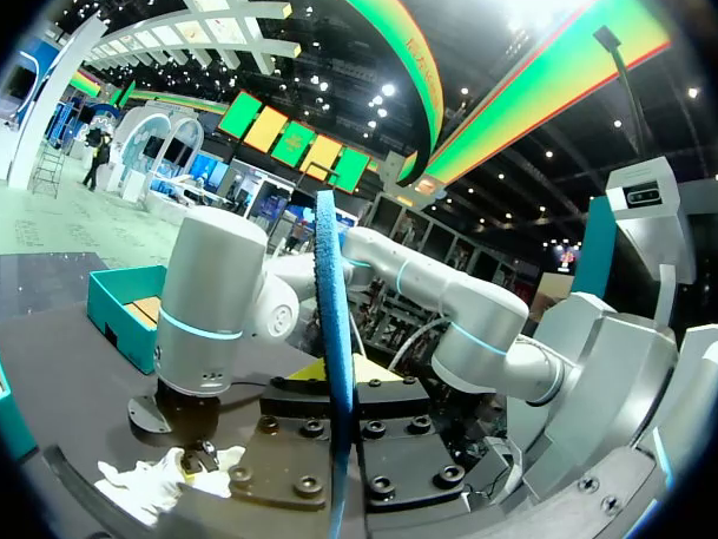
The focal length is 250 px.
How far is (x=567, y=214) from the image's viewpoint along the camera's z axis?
509.8 cm

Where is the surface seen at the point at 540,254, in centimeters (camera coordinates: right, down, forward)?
(581.1, -46.0, 644.4)

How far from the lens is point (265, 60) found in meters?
3.96

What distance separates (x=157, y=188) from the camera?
434.6cm

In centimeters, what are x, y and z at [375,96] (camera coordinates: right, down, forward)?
(40.6, -412.9, 491.4)

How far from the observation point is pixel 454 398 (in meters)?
2.54

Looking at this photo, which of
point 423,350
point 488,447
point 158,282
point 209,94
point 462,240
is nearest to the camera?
point 158,282

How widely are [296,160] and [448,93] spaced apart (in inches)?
177.12

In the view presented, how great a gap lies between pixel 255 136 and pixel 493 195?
286.25 inches

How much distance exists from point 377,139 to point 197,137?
5085mm

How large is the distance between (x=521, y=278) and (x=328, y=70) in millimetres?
7914

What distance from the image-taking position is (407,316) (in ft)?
7.67

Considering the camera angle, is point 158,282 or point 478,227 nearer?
point 158,282

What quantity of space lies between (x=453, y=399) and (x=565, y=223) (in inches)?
248.73

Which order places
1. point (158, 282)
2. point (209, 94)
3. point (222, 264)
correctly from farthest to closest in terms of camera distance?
1. point (209, 94)
2. point (158, 282)
3. point (222, 264)

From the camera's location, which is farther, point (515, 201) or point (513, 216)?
point (513, 216)

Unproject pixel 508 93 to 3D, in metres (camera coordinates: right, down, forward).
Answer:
(2.529, -2.925, 2.834)

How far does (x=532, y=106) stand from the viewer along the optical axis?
276.2cm

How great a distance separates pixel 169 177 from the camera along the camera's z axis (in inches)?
177.09

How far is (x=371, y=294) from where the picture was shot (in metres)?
2.40

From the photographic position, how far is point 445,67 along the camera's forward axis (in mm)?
3380

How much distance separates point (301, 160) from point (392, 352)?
19.719 ft

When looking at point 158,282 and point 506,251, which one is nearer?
point 158,282
